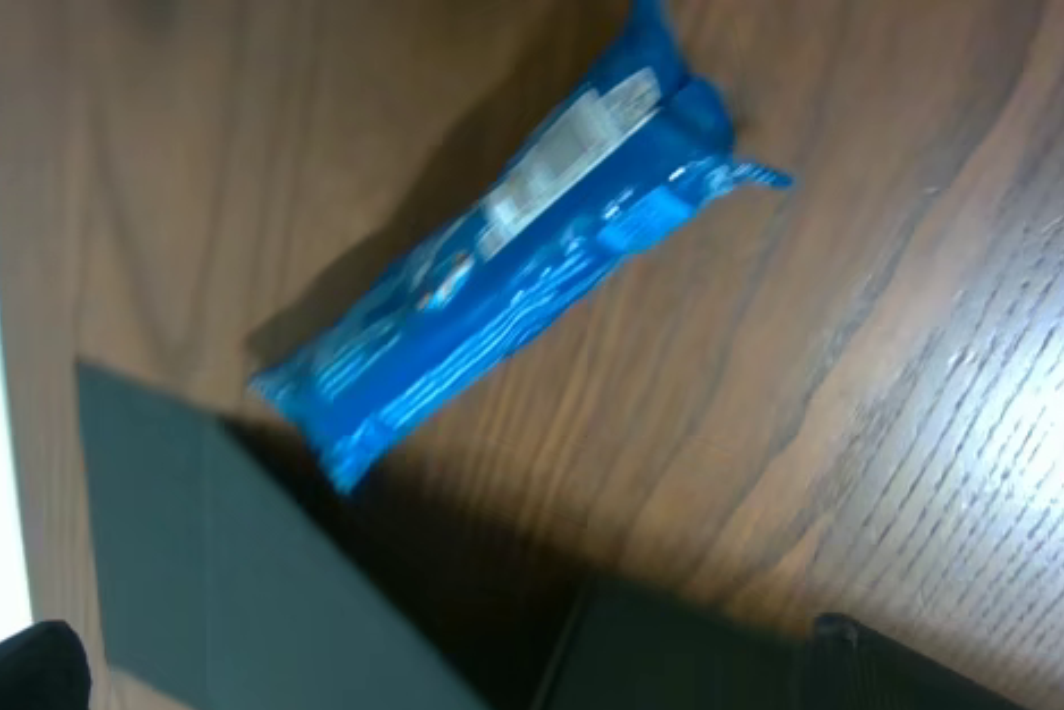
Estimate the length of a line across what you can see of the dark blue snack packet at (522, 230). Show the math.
Actual size ≈ 16.0 cm
Edge pixels: (280, 409), (714, 90)
Size in pixels = √((714 - 280)² + (409 - 90)²) = 539 px
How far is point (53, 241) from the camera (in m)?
0.308
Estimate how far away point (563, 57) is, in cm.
20.1
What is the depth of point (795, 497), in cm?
22.5
